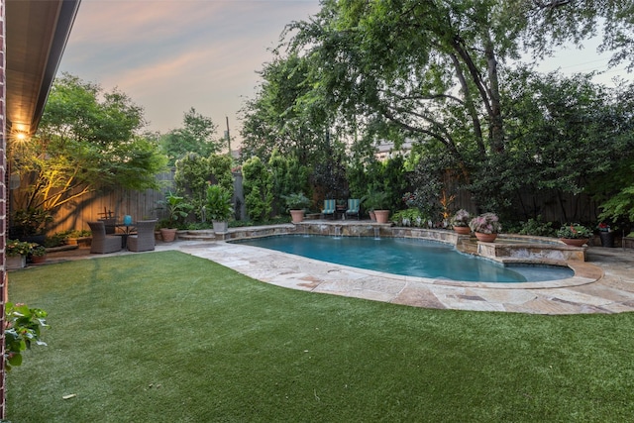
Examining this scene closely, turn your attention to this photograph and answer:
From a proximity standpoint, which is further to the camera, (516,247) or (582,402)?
(516,247)

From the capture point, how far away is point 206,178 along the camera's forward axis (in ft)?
32.7

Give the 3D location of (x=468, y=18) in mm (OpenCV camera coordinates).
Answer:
(3651, -4668, 7152)

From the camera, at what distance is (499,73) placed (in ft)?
26.2

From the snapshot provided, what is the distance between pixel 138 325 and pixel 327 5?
9238mm

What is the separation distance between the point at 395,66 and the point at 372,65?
0.62m

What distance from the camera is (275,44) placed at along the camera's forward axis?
11.3m

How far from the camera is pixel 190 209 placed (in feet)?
30.9

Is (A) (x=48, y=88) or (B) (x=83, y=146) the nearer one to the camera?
(A) (x=48, y=88)

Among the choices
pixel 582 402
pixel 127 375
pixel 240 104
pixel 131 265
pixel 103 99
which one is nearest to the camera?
pixel 582 402

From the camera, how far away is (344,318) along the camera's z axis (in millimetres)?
2648

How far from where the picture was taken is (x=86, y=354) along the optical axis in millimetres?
2111

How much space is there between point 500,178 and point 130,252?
862cm

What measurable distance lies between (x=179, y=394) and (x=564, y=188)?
24.3 feet

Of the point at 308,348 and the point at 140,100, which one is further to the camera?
the point at 140,100

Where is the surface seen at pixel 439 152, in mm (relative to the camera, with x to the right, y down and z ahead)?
(3614, -1756, 8742)

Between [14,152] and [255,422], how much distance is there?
279 inches

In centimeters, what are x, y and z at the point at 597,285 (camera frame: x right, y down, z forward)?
(327, 86, 345)

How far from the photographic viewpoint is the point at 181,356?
2.06 m

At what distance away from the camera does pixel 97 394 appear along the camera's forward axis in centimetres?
165

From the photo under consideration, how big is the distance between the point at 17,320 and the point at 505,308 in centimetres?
344

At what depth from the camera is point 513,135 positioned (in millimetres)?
7258

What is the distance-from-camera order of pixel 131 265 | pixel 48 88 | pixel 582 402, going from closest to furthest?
pixel 582 402, pixel 48 88, pixel 131 265
